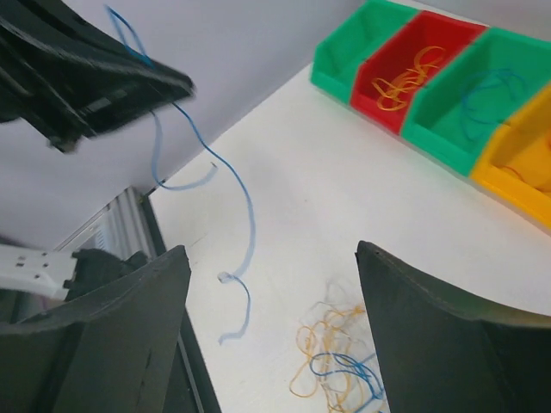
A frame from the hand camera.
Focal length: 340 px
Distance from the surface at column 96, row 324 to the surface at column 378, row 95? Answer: 578 mm
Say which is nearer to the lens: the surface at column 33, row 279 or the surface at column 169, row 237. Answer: the surface at column 33, row 279
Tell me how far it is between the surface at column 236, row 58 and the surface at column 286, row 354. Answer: 598 mm
